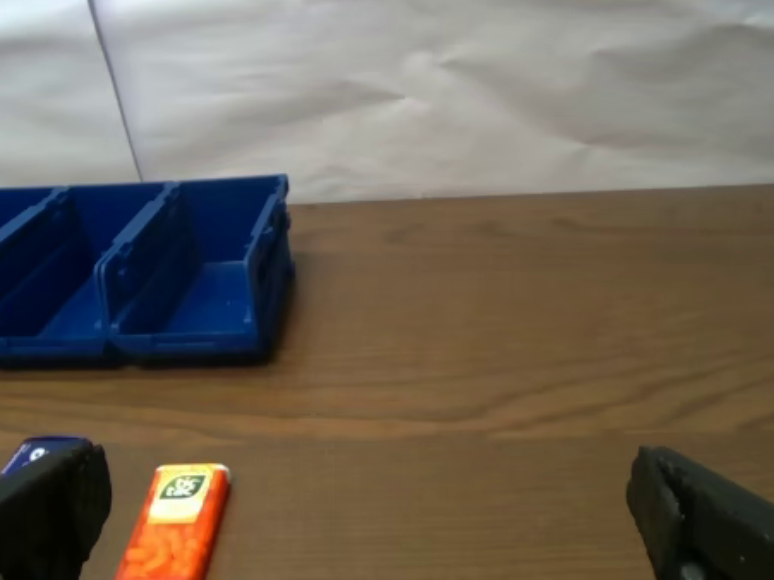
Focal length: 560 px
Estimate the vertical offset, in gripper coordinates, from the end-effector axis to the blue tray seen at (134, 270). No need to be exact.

Shift 10 cm down.

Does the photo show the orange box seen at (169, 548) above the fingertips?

No.

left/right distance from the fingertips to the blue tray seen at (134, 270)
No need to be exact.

Looks like 17 cm left.

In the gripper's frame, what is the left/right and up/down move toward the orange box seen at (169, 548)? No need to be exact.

Go 9 cm left and 15 cm down.

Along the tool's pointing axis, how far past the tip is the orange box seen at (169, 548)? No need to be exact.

It's 9 cm.

